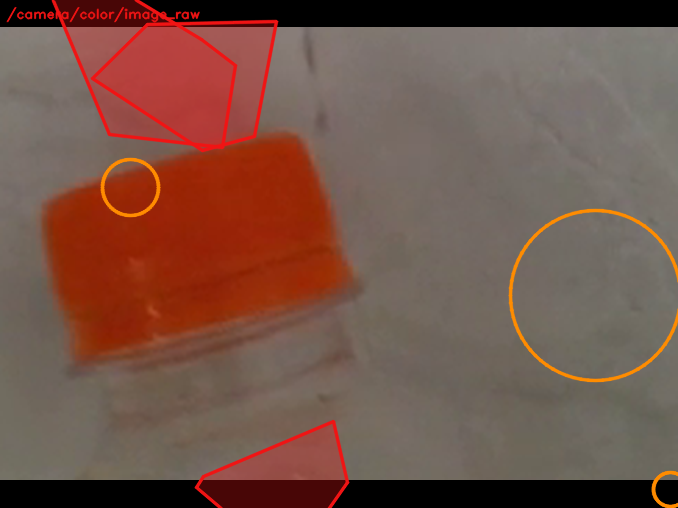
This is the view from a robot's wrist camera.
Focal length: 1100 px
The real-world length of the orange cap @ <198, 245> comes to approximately 1 inch.
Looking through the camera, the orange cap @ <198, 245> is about 4 inches away.
